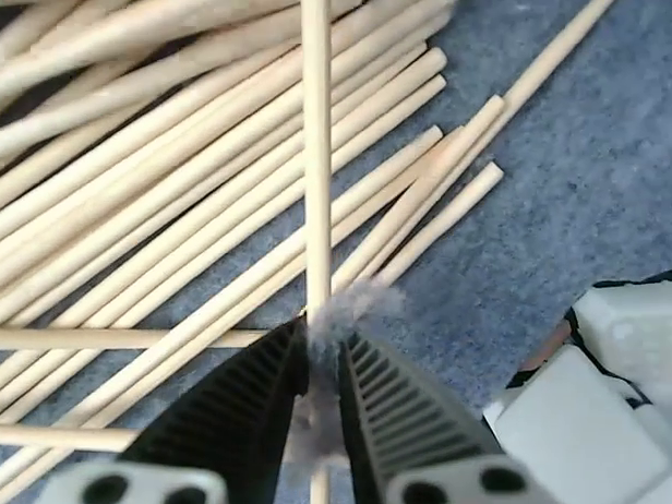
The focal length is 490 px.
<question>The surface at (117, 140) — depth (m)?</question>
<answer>0.122 m</answer>
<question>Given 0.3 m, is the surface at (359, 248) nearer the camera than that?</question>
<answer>yes</answer>
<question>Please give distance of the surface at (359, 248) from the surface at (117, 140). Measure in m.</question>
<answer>0.072 m</answer>
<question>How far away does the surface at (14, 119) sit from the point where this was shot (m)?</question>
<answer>0.119 m</answer>
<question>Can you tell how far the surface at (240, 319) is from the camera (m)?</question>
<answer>0.153 m</answer>
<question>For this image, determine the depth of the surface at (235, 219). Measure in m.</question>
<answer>0.137 m</answer>
